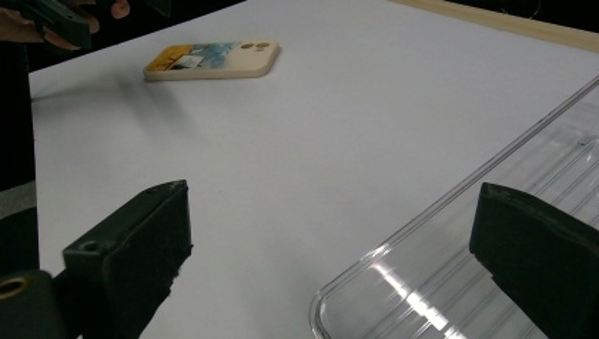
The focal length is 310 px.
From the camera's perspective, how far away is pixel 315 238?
7.93 inches

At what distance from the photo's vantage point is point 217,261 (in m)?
0.201

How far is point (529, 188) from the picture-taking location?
0.201 metres

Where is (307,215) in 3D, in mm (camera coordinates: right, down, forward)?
(5, 32, 215)

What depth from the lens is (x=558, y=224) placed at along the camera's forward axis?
0.064 m

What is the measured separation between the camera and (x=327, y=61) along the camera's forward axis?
0.357m

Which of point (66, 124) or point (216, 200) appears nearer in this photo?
point (216, 200)

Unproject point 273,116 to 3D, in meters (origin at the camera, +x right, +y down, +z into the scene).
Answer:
(-0.026, -0.052, 0.301)

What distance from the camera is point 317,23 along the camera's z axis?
43.5 cm

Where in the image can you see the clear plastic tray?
(454,282)

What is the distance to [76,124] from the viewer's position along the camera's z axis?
35.2cm

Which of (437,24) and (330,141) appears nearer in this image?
(330,141)

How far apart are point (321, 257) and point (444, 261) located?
2.79 inches

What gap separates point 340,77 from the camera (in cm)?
33.0

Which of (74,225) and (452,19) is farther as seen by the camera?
(452,19)

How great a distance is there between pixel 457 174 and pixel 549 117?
9.7cm

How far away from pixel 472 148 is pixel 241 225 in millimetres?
180

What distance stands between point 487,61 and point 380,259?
24.6cm
